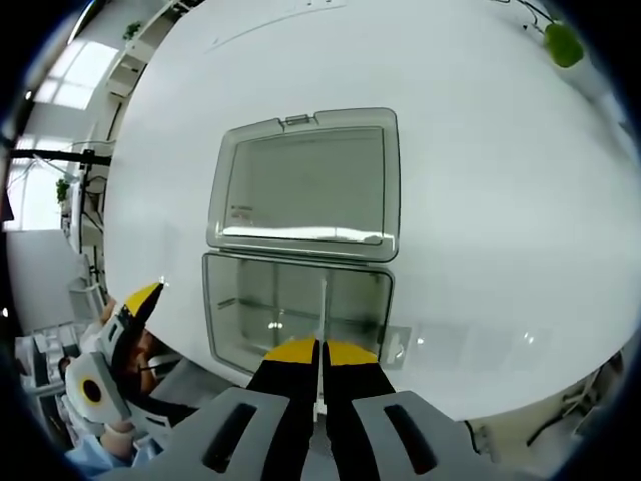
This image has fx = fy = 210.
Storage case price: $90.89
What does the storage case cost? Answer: $90.89
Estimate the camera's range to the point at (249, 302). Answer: 211mm
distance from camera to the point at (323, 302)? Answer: 186mm
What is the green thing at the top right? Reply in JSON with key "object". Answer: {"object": "rounded green object"}
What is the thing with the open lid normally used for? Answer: It is used to store and protect items.
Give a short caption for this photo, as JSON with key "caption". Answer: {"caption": "Yellow-tipped gripper over an open clear container on a white table"}
